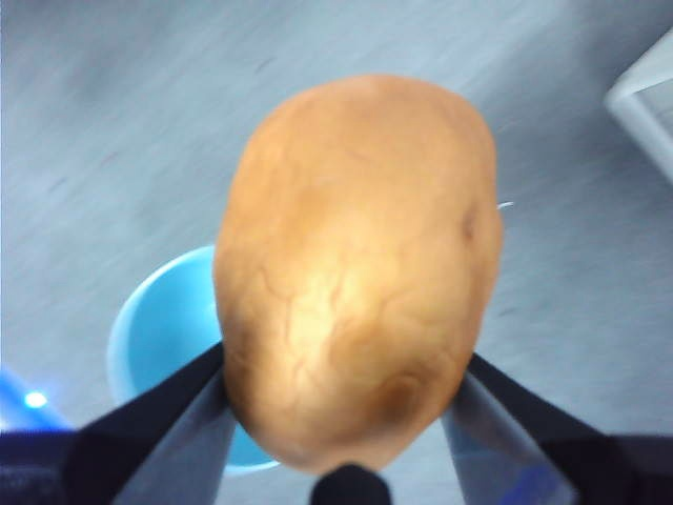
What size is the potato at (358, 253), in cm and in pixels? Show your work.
Physical size ≈ 8.2 cm
Edges: (303, 469), (403, 77)
Size in the image = √((403 − 303)² + (469 − 77)²) = 405 px
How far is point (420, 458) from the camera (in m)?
0.309
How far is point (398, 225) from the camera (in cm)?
8.3
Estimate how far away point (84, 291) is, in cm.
28.4
